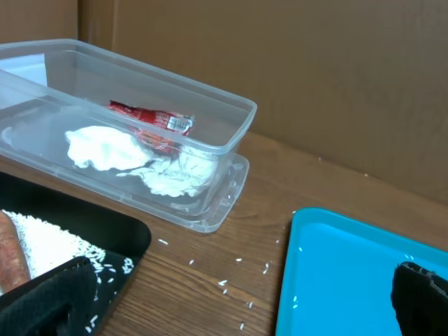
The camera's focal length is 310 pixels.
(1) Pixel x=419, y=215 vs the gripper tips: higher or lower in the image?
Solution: In the image, pixel x=419, y=215 appears higher than the gripper tips.
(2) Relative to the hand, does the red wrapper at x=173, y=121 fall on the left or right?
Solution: Left.
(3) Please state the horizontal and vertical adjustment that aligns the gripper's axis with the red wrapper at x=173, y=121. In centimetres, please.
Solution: Shift 10.4 centimetres to the left and 6.9 centimetres down.
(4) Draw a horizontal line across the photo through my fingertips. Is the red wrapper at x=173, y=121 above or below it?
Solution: The red wrapper at x=173, y=121 appears above the fingertips in the photo.
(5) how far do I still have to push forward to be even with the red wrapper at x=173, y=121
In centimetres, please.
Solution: Estimated 35.6 centimetres.
